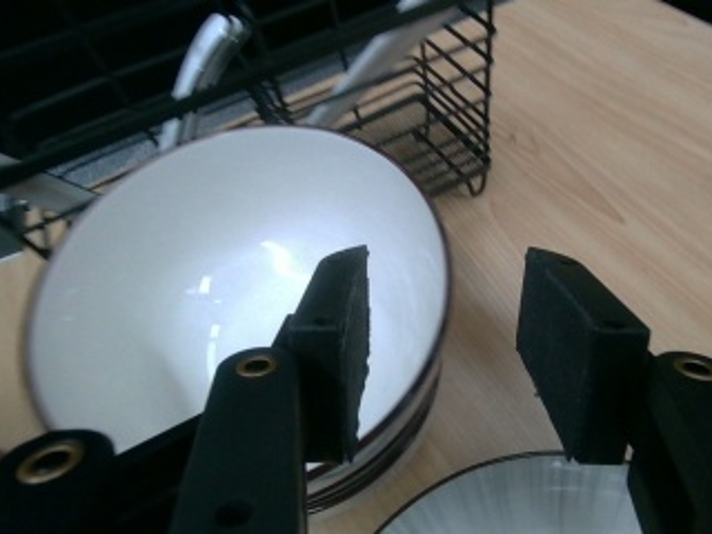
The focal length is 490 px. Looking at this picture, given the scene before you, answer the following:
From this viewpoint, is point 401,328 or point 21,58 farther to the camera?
point 21,58

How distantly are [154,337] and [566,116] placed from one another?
28.7cm

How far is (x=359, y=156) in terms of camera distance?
15.8 centimetres

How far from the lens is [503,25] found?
0.39m

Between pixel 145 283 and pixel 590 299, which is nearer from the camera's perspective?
pixel 590 299

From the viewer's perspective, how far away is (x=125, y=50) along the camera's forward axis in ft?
2.92

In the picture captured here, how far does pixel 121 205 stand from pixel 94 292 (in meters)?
0.03

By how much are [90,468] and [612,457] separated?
0.07m

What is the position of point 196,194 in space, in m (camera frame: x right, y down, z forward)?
(-0.054, -0.025, 0.171)

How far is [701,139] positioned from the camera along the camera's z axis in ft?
0.94

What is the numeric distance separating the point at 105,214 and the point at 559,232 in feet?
0.72

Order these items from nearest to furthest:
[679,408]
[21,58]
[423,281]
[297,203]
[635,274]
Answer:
[679,408] < [423,281] < [297,203] < [21,58] < [635,274]

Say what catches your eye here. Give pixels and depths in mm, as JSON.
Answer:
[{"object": "bowl", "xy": [228, 277], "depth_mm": 179}]

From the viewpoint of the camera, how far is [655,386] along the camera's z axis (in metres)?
0.06

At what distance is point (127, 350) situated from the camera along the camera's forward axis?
6.22 inches

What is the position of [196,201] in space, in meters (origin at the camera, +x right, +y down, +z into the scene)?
(-0.054, -0.023, 0.171)

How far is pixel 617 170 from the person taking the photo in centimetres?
28.2

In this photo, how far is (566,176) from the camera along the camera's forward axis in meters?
0.29
